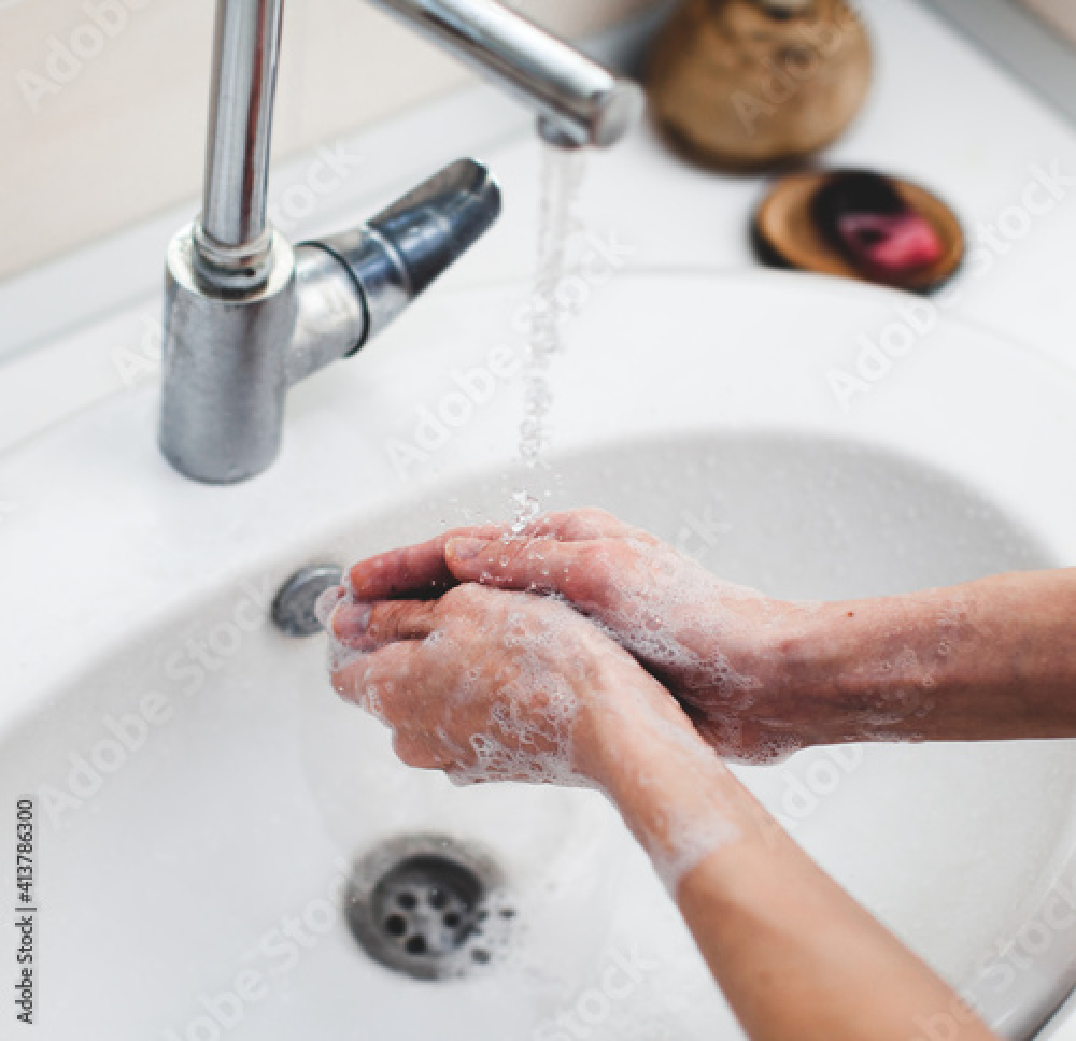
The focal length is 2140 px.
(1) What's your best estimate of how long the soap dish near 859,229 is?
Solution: 0.103 m
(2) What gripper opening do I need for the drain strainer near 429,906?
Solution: 0.069 m
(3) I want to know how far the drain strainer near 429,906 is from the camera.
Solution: 0.901 m
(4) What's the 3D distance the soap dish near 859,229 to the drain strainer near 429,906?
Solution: 0.396 m
